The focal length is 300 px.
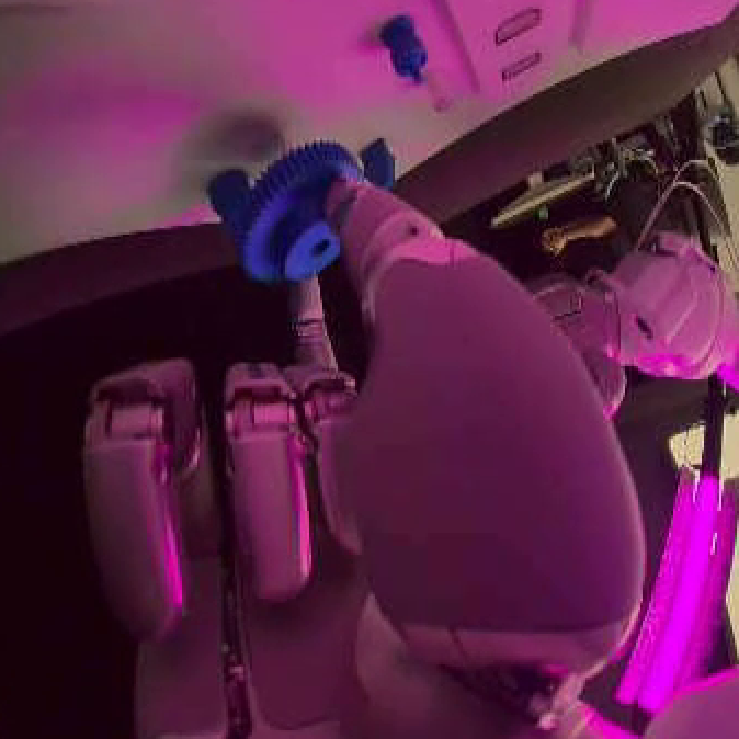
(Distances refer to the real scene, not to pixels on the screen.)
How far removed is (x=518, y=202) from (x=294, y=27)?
158.0 cm

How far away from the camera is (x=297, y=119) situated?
119 millimetres

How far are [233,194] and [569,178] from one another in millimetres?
1552

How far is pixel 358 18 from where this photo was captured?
75mm

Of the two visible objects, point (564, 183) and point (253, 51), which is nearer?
point (253, 51)

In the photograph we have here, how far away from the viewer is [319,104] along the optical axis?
11.5cm

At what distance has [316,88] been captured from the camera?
10.4 centimetres

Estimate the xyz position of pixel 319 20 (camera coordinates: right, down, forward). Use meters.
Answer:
(-0.019, -0.094, 0.071)

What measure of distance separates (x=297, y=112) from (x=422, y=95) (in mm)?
75

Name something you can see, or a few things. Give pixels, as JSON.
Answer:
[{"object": "blue gear", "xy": [294, 213]}]

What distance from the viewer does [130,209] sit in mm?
108

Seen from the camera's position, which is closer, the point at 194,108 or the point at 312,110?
the point at 194,108

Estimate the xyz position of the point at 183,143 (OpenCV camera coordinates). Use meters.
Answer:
(-0.079, -0.073, 0.094)

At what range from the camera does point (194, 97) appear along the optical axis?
0.253ft

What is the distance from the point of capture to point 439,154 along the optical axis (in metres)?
0.239

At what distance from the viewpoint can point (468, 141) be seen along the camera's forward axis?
8.94 inches

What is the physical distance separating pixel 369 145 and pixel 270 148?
7.2 cm
